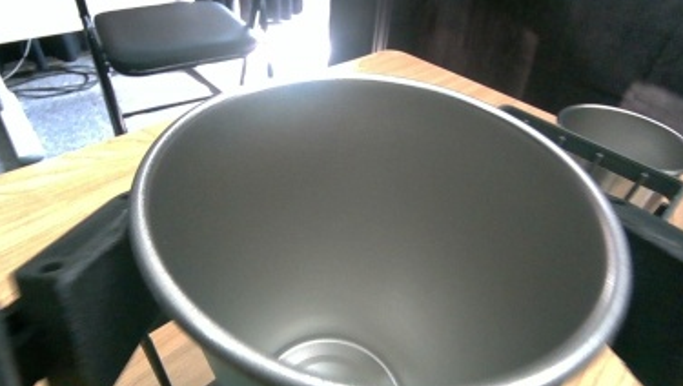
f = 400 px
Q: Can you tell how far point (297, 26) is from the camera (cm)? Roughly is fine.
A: 213 cm
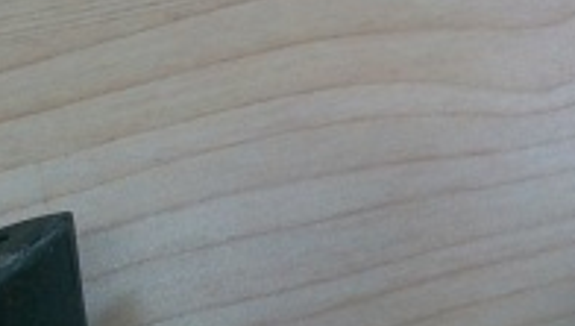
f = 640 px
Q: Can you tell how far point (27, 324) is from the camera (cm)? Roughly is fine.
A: 7 cm
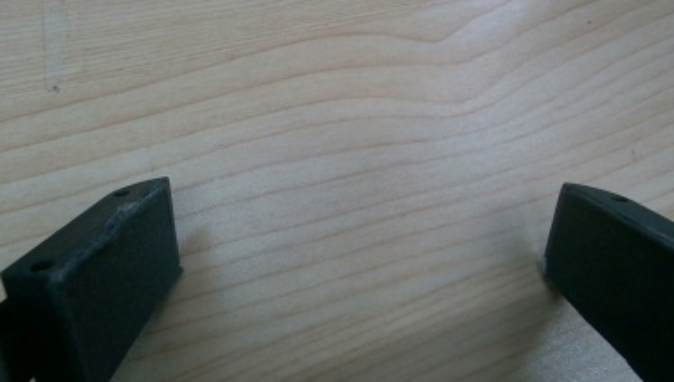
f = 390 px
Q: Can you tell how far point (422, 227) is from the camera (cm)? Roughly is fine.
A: 10 cm
